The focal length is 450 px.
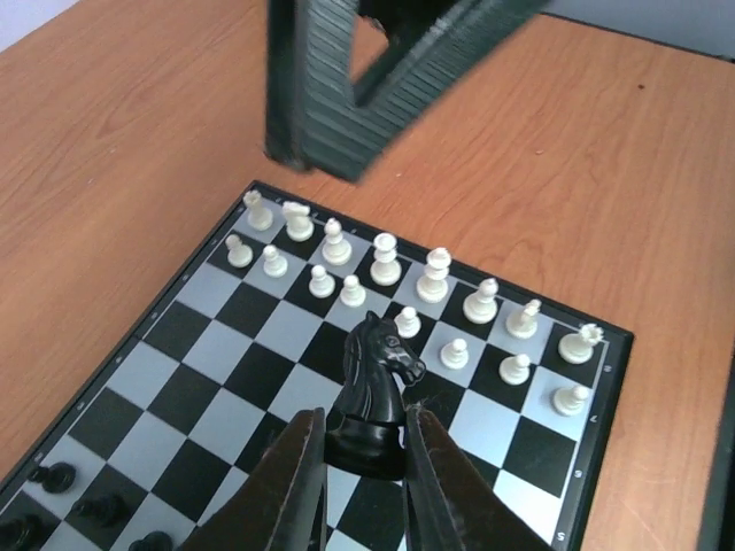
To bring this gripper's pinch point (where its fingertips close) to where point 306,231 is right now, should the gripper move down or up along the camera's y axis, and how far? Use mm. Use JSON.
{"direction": "up", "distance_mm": 66}

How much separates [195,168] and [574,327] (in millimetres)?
311

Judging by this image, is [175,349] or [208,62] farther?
[208,62]

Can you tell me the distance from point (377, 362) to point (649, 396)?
0.24 meters

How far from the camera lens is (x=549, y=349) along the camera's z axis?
26.5 cm

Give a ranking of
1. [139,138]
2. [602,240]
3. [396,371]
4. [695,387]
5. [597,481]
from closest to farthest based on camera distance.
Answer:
[396,371], [597,481], [695,387], [602,240], [139,138]

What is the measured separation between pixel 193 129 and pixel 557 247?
0.32 meters

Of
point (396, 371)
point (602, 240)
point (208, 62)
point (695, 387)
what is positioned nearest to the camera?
point (396, 371)

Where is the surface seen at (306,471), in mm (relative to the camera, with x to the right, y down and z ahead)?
(-9, 29, 67)

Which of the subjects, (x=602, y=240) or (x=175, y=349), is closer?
(x=175, y=349)

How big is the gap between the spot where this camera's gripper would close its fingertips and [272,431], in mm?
167

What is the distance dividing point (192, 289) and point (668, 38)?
21.82 inches

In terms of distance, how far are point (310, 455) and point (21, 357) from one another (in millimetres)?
311

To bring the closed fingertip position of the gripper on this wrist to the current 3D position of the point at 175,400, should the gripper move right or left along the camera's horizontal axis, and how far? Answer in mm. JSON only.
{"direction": "left", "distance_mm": 109}

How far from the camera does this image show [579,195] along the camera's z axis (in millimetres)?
342

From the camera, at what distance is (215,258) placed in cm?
30.7

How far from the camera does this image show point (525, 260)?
315 mm

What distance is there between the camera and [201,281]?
298 millimetres

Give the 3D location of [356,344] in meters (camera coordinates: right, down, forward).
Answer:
(-0.001, 0.014, 0.096)

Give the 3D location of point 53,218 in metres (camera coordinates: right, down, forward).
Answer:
(-0.245, -0.047, 0.352)

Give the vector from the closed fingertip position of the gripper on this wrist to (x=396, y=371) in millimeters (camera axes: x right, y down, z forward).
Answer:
(6, -14, 1)

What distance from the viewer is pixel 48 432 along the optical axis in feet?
0.83

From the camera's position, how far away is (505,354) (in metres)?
0.27

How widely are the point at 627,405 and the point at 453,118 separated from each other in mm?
261

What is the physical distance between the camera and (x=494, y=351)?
0.27 m

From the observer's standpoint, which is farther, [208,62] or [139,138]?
[208,62]

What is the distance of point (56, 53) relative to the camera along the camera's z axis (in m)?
0.47
